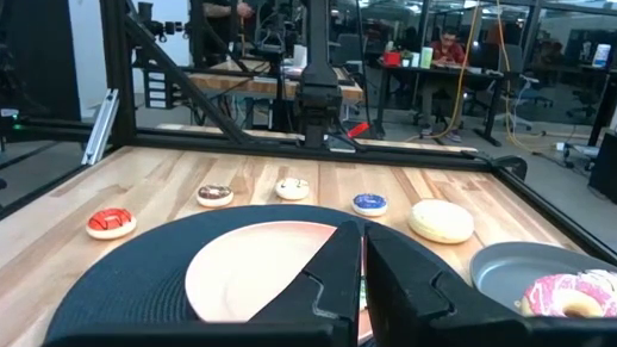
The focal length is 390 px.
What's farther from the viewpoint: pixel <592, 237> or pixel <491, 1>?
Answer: In this photo, of pixel <592, 237> and pixel <491, 1>, the more distant one is pixel <491, 1>.
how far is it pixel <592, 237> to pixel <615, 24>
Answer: The actual distance between pixel <592, 237> and pixel <615, 24> is close to 15.0 feet.
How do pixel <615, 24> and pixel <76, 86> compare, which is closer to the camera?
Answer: Out of pixel <615, 24> and pixel <76, 86>, closest to the camera is pixel <76, 86>.
